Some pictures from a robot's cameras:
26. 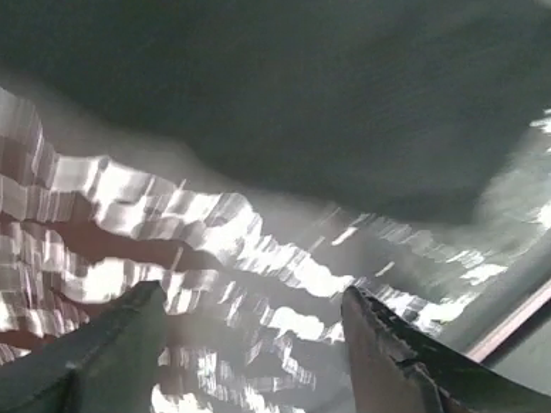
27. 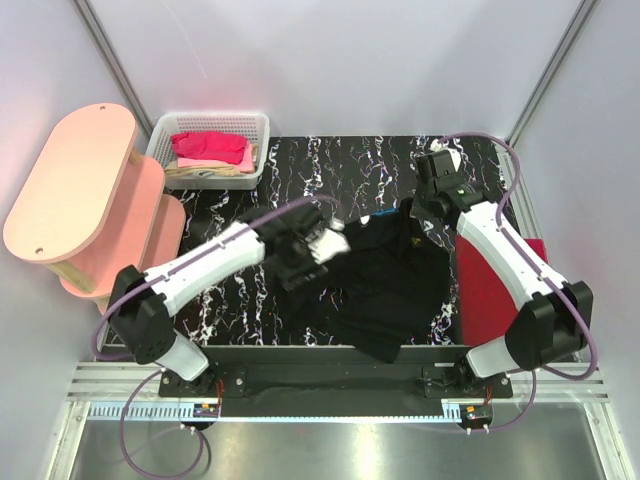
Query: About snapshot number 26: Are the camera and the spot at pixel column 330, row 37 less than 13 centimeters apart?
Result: No.
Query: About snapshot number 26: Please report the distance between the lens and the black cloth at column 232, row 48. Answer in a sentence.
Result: Along the camera's viewing axis, the black cloth at column 232, row 48 is 22.7 centimeters out.
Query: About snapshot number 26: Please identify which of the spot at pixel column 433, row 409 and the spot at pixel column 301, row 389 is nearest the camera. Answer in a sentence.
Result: In the depth comparison of the spot at pixel column 433, row 409 and the spot at pixel column 301, row 389, the closer one is the spot at pixel column 433, row 409.
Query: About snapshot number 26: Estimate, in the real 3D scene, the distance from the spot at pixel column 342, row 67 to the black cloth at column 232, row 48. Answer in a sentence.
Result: The spot at pixel column 342, row 67 and the black cloth at column 232, row 48 are 4.6 centimeters apart.
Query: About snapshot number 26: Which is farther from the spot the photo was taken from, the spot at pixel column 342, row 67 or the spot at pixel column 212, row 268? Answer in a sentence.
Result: Of the spot at pixel column 342, row 67 and the spot at pixel column 212, row 268, the more remote from the camera is the spot at pixel column 212, row 268.
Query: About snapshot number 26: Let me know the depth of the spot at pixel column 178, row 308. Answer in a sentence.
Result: The camera is separated from the spot at pixel column 178, row 308 by 30.5 centimeters.
